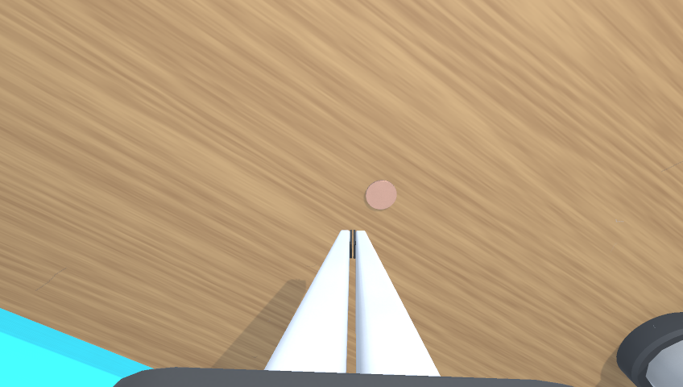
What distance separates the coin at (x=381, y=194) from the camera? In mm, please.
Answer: About 237 mm.
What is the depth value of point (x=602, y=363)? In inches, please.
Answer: About 12.3 in.
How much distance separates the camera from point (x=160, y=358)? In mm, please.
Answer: About 300 mm.
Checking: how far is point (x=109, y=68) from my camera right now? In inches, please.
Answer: About 8.0 in.
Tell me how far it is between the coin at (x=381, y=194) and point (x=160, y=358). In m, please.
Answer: About 0.274 m.
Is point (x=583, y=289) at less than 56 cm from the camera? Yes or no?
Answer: Yes.
